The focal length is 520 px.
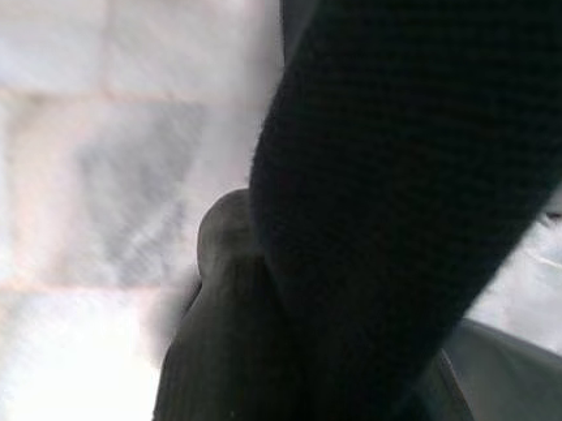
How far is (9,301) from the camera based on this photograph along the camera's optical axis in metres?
0.627

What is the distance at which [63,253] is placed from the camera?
2.086 ft

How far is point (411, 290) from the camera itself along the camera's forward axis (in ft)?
0.239

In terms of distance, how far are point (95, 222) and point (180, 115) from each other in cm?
17.3

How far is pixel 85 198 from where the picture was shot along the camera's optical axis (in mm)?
640

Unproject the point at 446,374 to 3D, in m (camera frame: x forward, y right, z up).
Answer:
(0.081, 0.025, -0.025)

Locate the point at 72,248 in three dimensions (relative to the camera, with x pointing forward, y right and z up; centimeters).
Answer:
(63.8, -26.3, -4.8)

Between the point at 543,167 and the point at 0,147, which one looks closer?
the point at 543,167

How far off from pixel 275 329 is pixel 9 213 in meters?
0.649

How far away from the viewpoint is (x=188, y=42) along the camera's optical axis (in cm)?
66.0

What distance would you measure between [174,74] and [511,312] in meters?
0.579

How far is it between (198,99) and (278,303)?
0.619 meters

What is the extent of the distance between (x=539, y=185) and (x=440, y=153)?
0.012 meters

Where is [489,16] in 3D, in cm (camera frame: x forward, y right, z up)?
(6.3, 2.5, 2.3)

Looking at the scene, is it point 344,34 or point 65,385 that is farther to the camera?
point 65,385

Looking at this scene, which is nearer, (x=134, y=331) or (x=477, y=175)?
(x=477, y=175)

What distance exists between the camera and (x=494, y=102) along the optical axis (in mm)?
64

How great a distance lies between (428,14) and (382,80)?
0.010m

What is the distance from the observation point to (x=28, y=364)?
0.631 m

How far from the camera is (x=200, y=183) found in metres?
0.661

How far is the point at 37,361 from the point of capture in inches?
24.89
